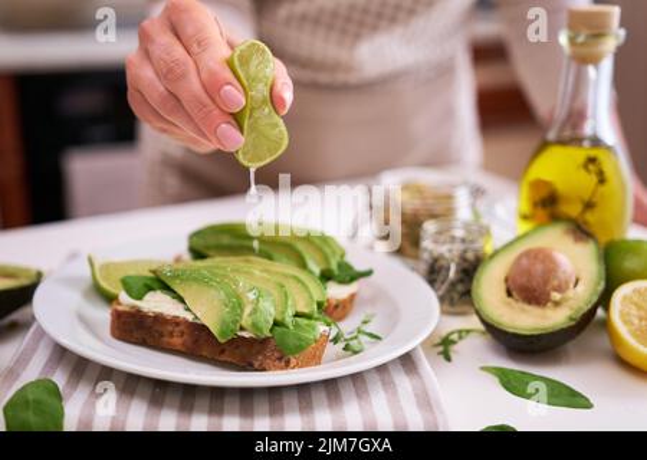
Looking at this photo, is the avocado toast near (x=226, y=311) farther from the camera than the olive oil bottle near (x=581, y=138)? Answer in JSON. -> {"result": false}
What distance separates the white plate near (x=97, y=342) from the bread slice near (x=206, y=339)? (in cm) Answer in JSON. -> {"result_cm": 6.8}
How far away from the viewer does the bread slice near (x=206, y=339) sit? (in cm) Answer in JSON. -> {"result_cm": 78.8}
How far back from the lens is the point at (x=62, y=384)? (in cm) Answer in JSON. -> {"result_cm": 76.5}
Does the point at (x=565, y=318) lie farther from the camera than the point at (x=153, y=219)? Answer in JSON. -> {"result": false}
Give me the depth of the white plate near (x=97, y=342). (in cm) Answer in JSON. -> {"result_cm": 80.1}
